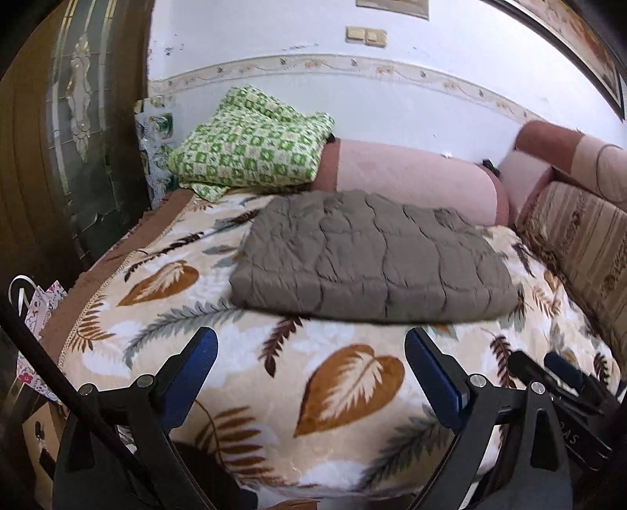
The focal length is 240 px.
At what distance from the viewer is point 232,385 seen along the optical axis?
0.875 ft

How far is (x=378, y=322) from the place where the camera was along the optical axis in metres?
0.381

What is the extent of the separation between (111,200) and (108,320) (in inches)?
31.49

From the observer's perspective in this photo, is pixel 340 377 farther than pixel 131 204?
No

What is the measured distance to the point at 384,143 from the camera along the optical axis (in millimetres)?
887

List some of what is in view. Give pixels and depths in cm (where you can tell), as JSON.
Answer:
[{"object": "dark door", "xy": [43, 158]}, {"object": "white wall", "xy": [391, 102], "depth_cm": 80.8}]

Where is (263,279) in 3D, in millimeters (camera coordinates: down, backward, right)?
(24, -331, -67)

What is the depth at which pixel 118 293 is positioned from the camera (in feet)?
1.191

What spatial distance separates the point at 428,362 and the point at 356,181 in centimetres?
72.8

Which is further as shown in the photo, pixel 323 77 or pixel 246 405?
pixel 323 77

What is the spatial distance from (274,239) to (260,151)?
1.289ft

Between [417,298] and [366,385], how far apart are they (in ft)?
0.481

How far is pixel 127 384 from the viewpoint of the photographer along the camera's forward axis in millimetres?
234

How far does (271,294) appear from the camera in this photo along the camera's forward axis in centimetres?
33.3

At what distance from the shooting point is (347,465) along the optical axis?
201 millimetres

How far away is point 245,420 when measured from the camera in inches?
9.22

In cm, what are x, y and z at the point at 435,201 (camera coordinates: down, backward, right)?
(-20.6, -72.7, 41.9)

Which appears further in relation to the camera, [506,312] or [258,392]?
[506,312]
